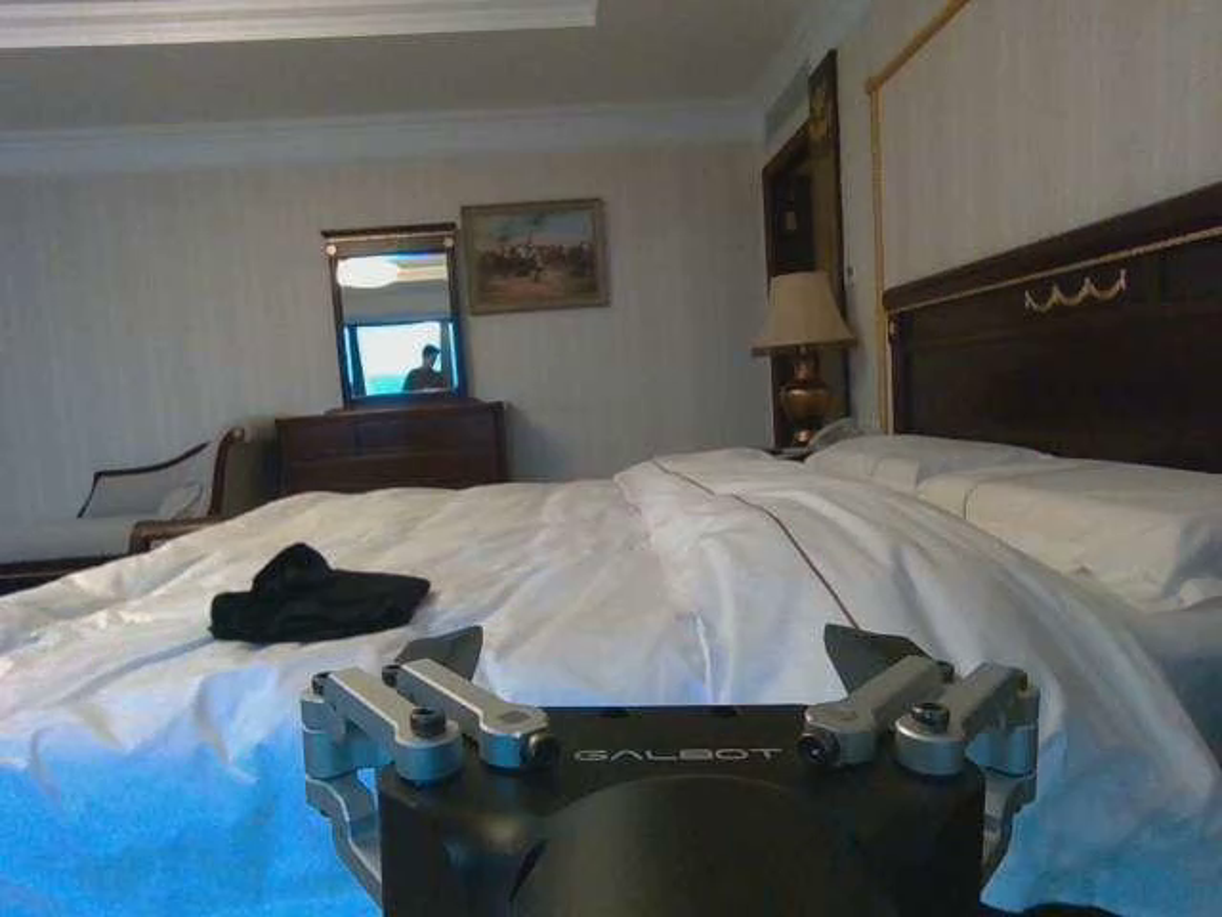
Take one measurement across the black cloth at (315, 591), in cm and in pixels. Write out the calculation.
Actual span ≈ 28.6 cm
Edge pixels: (215, 596), (428, 586)
Apparent span = √((428 - 215)² + (596 - 586)²) = 213 px
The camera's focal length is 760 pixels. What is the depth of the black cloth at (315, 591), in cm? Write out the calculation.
Depth = focal length · actual span / apparent span = 760 · 28.6 / 213 = 102.0 cm
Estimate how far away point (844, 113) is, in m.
3.071
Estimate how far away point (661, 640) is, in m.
0.880
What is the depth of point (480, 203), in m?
4.207
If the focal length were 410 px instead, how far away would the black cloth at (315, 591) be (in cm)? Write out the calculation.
Depth = focal length · actual span / apparent span = 410 · 28.6 / 213 = 55.1 cm
